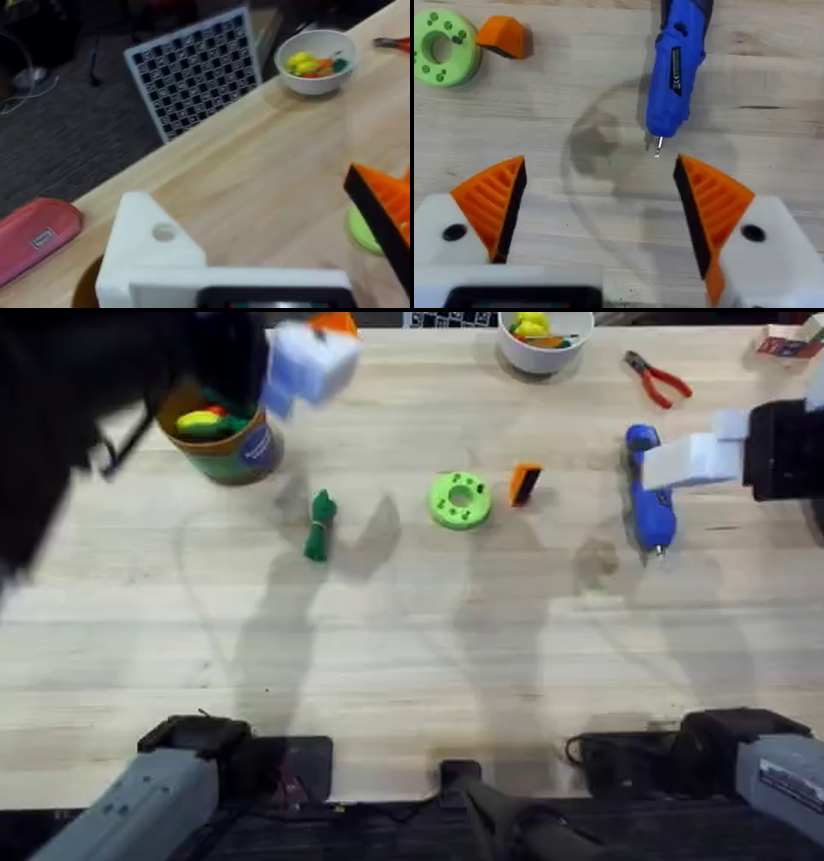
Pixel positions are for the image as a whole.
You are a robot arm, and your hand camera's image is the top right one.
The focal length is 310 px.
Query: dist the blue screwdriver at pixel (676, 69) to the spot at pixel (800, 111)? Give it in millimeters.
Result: ~165 mm
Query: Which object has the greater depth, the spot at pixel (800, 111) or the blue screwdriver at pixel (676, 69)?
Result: the spot at pixel (800, 111)
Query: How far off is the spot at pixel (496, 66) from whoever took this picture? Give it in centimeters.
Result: 37.0 cm, roughly.
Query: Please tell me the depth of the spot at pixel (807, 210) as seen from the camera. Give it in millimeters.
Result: Around 399 mm.
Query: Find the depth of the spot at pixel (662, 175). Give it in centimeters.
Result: About 39.2 cm.
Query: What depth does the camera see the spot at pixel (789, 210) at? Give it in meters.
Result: Depth: 0.399 m.
